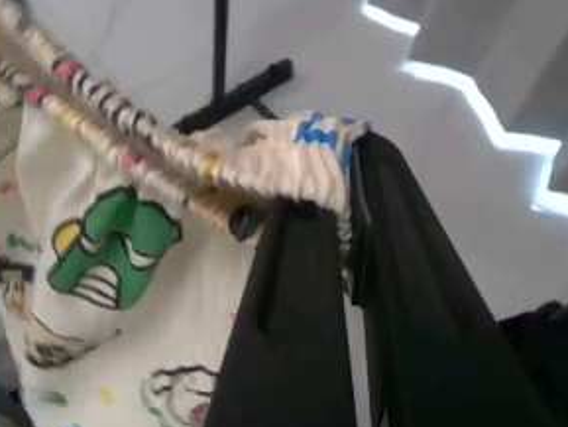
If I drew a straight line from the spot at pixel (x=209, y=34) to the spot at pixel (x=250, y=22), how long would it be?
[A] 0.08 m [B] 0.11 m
B

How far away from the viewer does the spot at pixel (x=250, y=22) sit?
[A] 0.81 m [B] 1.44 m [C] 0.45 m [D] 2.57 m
B

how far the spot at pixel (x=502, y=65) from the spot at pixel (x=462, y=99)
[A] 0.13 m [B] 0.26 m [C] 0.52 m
A

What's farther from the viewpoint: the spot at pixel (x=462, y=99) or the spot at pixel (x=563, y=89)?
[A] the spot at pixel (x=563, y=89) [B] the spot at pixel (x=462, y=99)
B

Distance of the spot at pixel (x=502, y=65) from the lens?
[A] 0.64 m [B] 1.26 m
B

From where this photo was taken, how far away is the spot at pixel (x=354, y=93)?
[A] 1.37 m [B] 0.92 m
A

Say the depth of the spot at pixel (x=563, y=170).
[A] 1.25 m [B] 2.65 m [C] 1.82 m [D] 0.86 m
A

